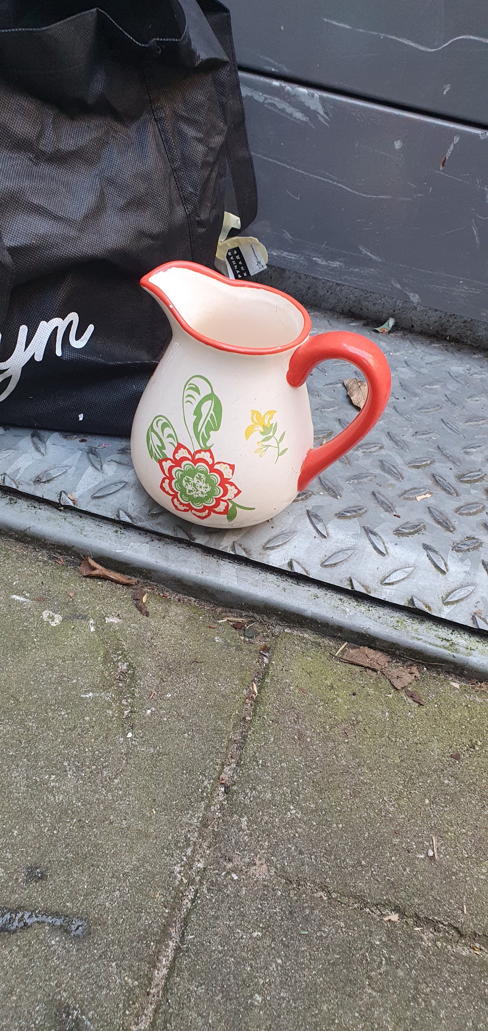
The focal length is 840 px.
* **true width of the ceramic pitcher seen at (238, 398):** 0.177 m
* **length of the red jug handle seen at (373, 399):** 0.117 m
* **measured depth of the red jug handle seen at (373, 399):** 0.602 m
